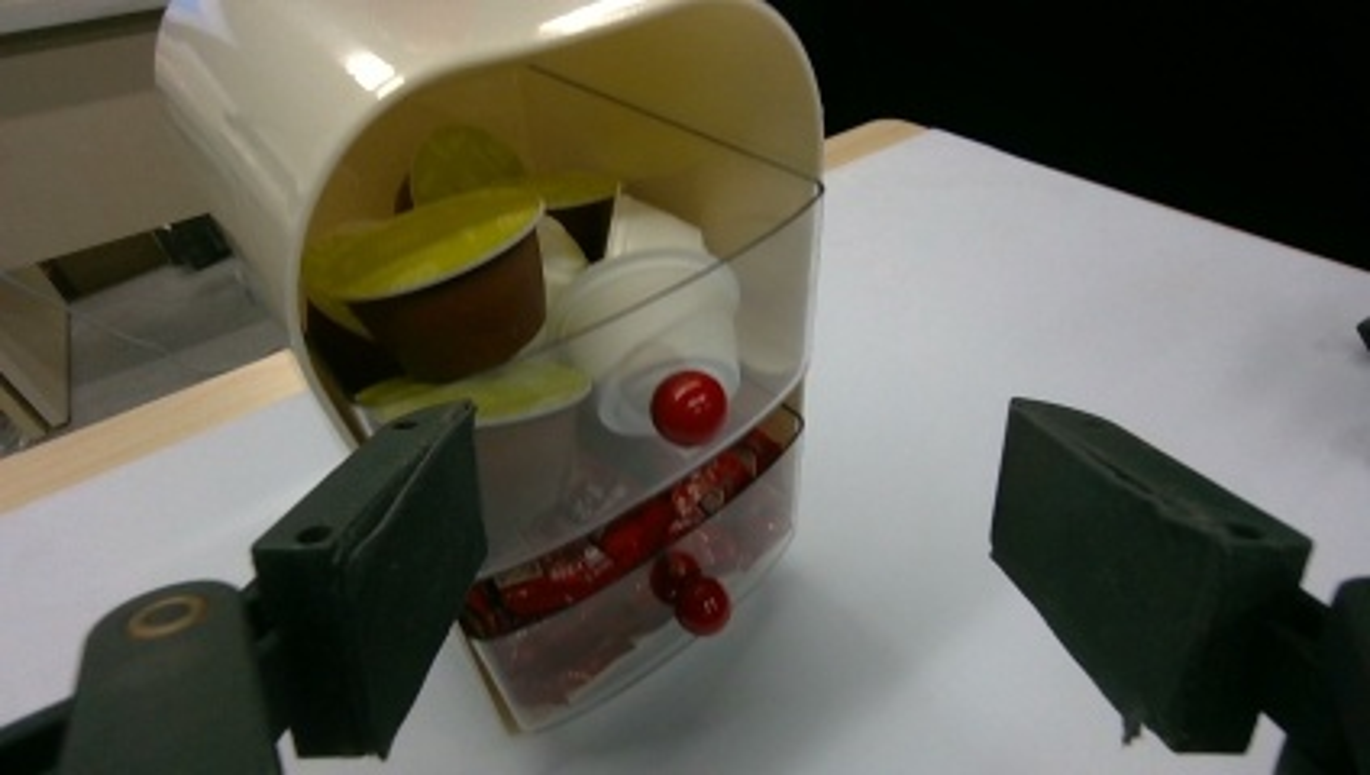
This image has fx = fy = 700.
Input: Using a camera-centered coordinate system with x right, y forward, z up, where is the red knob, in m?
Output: (0.001, 0.150, -0.004)
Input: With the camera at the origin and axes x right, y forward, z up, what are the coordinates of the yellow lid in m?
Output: (-0.049, 0.142, 0.023)
